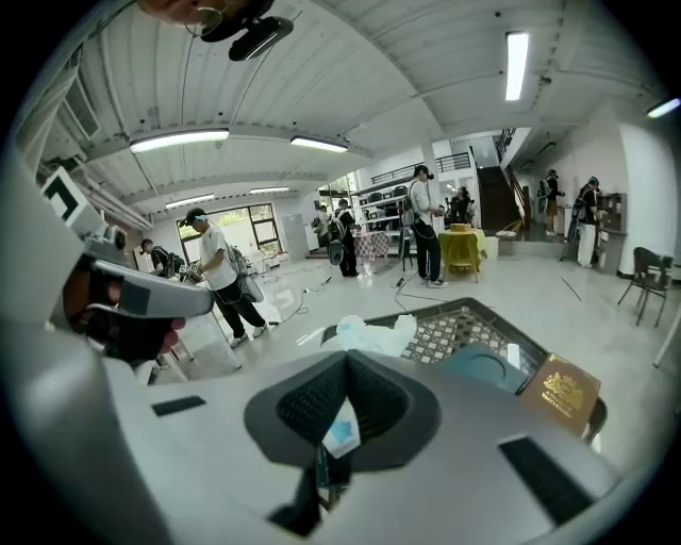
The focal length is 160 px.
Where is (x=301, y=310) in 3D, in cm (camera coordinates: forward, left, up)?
(221.4, 63.5, -55.9)

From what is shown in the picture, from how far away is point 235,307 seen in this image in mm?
1562

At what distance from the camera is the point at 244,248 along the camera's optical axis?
4.909 meters

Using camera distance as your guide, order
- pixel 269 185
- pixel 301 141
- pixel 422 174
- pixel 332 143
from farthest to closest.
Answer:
pixel 269 185 > pixel 332 143 > pixel 301 141 > pixel 422 174

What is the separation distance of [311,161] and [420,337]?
4.422 m

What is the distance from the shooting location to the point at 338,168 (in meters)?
4.342

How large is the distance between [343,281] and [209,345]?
7.674 ft

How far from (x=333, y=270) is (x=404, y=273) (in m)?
1.674

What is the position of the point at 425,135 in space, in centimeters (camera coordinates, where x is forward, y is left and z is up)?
(273.4, -175.5, 301.6)

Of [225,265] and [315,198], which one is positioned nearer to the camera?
[225,265]

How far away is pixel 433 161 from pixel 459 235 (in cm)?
225.9

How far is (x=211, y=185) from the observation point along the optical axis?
284.6 centimetres

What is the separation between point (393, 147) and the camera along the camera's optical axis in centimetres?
331.3

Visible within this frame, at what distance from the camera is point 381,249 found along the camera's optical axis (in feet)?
10.244

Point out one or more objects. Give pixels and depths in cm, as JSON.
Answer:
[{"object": "teal box", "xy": [482, 367], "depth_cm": 23.1}]

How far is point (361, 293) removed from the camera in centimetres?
237.2

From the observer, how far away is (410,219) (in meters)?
1.924

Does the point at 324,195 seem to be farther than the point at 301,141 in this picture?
Yes
